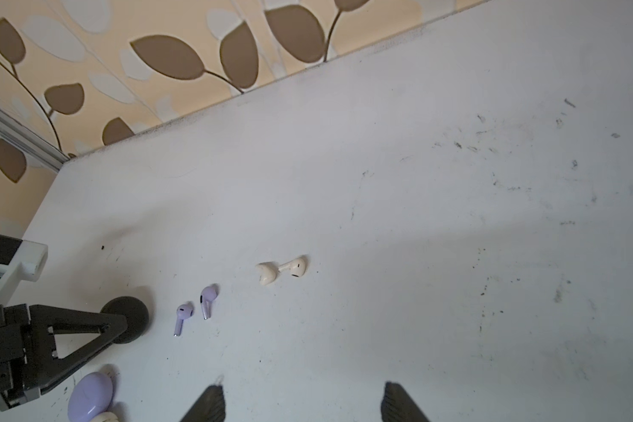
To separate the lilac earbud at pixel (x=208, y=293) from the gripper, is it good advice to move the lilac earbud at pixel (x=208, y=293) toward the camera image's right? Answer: no
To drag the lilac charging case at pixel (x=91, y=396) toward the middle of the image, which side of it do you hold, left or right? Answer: right
